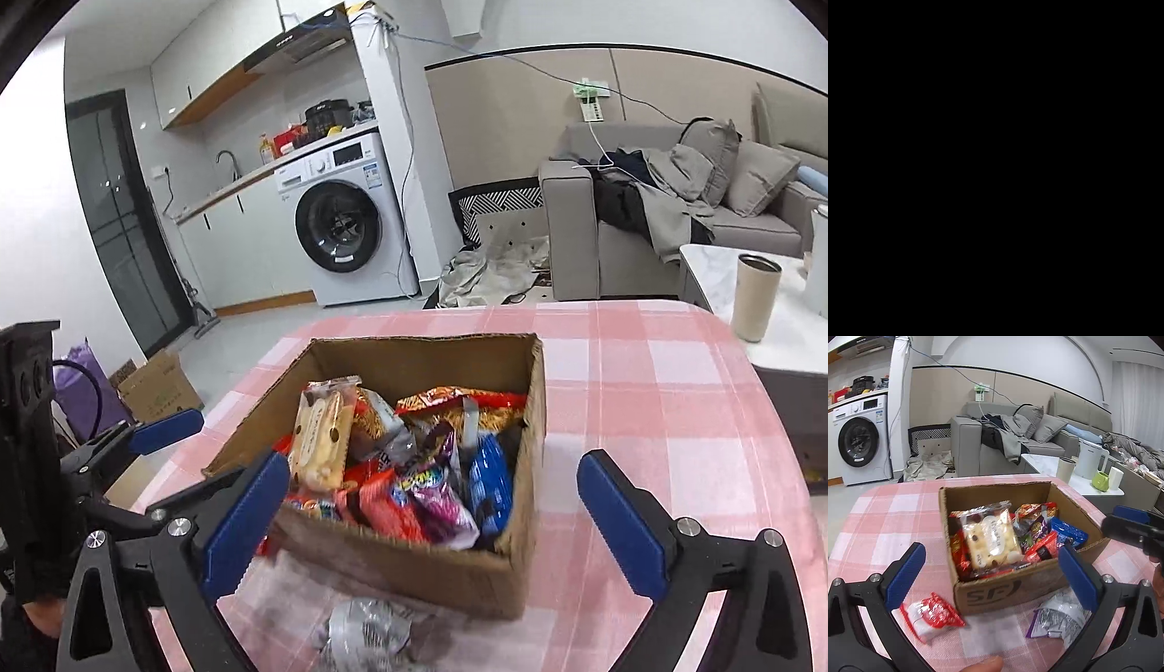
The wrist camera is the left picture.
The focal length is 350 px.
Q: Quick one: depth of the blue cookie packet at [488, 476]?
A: 0.196 meters.
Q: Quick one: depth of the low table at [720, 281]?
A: 0.584 meters.
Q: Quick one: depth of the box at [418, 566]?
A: 0.142 meters.
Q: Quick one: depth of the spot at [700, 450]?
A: 0.215 meters.
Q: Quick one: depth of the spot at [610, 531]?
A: 0.075 meters.
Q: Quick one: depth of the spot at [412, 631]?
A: 0.173 meters.
